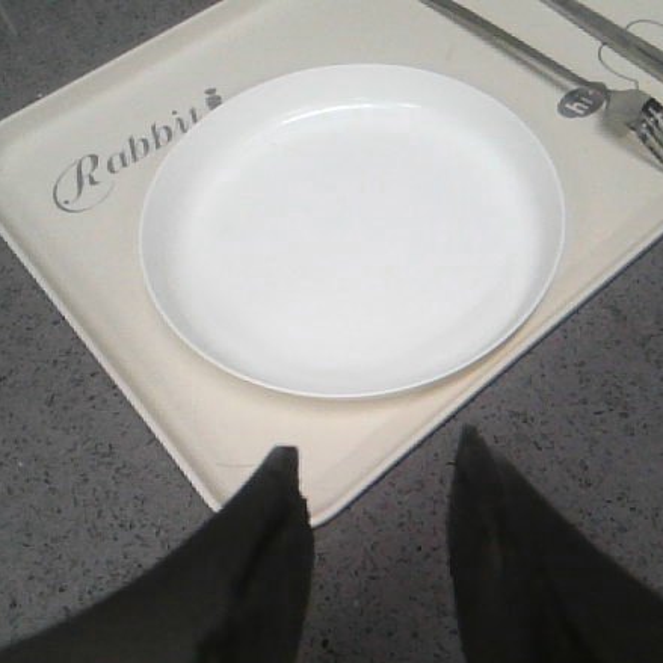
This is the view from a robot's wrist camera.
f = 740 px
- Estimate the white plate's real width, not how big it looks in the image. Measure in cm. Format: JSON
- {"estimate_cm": 18.3}
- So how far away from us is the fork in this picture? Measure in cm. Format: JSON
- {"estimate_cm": 34.9}
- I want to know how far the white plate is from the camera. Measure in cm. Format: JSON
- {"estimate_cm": 34.0}
